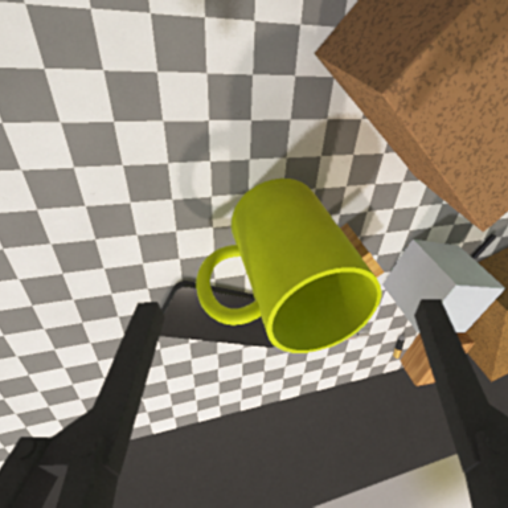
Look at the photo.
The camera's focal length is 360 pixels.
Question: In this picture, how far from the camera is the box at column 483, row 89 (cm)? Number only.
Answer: 18.2

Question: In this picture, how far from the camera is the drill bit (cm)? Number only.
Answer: 42.0

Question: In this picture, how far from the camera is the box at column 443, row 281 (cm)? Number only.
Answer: 33.9

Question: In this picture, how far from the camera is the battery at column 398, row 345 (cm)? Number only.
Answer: 50.4

